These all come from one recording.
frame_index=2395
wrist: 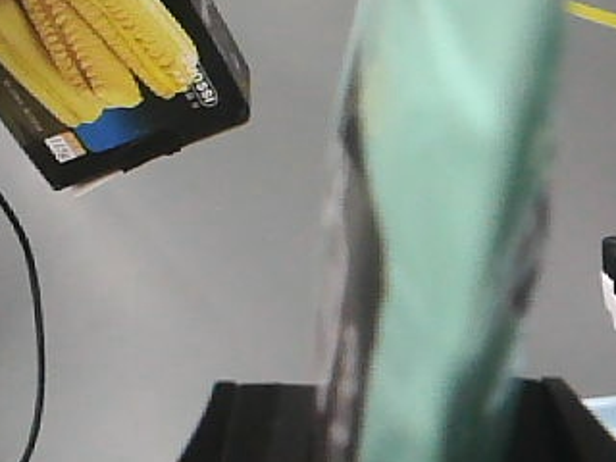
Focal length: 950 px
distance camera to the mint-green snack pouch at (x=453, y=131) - 6.5 cm
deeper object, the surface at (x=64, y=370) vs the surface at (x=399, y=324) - the surface at (x=64, y=370)
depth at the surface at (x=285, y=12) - 314.6 cm
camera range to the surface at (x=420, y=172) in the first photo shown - 6.8 cm
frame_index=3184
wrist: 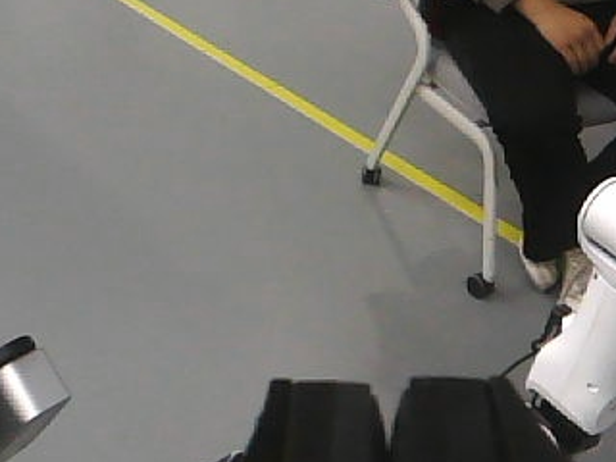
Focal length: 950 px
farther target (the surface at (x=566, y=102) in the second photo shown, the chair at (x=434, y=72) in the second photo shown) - the chair at (x=434, y=72) in the second photo shown
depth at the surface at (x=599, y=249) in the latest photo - 82.5 cm
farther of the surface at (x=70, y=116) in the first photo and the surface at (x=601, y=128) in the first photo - the surface at (x=601, y=128) in the first photo
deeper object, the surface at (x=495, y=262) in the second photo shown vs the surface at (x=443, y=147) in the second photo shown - the surface at (x=443, y=147) in the second photo shown
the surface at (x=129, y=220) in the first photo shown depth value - 238.9 cm
